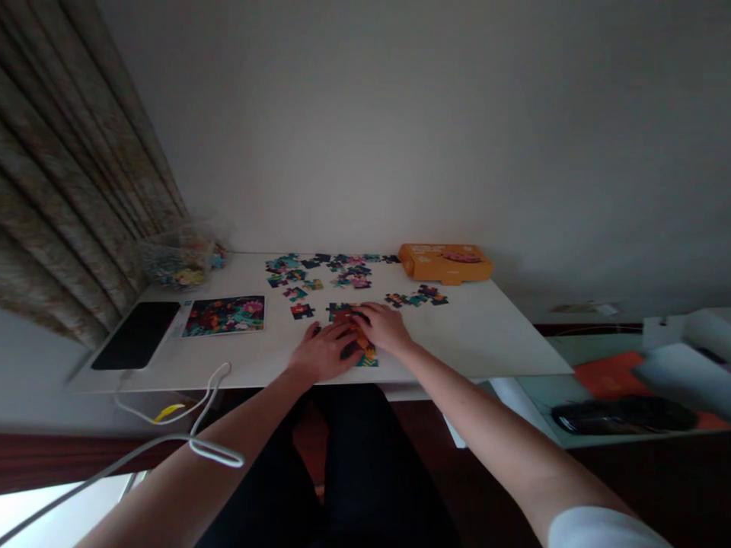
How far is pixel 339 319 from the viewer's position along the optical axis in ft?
1.688

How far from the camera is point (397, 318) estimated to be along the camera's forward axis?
508 mm

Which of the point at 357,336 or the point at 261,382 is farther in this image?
the point at 357,336

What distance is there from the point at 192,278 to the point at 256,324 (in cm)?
21.4

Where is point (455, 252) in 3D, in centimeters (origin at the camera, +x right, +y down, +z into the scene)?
(25.0, -8.1, 71.9)

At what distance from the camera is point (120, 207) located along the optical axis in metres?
0.393

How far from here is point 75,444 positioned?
0.376 metres

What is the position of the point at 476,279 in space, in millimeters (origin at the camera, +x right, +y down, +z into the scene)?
(299, 20, 703)

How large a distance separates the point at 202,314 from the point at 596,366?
3.614ft

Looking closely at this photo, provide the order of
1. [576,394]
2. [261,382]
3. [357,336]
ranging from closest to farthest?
[261,382], [357,336], [576,394]

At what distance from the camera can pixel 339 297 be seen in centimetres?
57.5

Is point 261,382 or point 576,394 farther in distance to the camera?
point 576,394

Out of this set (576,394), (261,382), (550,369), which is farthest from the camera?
(576,394)

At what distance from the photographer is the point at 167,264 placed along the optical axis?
17.69 inches

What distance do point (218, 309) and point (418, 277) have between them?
508 millimetres

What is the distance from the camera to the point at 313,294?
57.0 cm

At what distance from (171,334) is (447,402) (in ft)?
1.650

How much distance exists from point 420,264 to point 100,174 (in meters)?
0.693

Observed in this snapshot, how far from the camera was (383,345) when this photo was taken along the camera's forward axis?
0.443 meters

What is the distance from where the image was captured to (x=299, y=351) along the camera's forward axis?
415 mm

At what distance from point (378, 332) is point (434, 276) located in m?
0.307

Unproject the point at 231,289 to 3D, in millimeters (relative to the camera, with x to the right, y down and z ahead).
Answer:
(-324, 52, 532)
